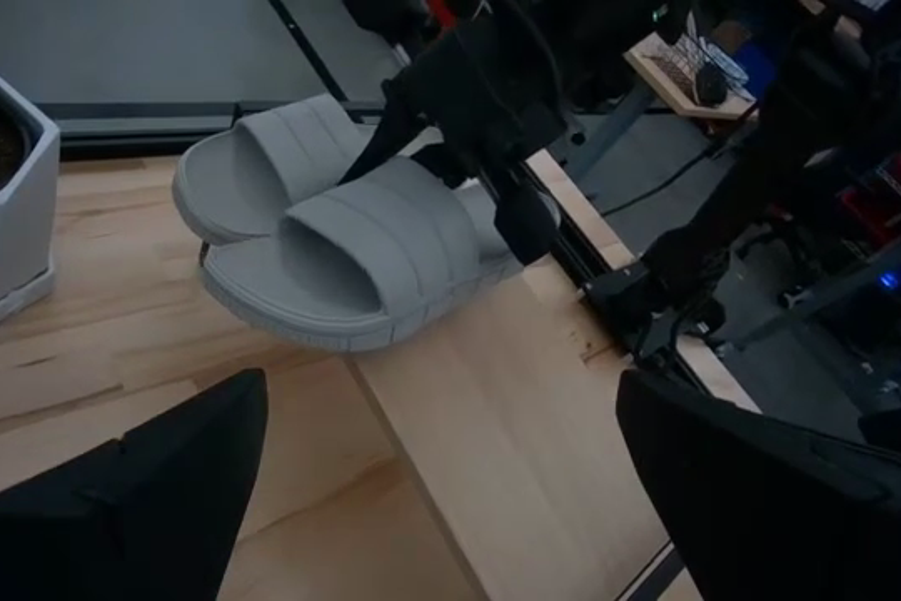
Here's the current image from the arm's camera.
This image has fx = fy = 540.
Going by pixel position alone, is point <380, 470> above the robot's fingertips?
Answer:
No
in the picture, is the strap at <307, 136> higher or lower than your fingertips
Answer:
Higher
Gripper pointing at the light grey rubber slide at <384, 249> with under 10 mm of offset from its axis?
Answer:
No
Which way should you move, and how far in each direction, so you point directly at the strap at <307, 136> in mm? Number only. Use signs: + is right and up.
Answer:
[-71, 38]
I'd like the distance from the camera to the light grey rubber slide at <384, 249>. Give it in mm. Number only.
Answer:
287
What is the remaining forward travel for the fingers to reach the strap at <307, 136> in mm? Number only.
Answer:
294
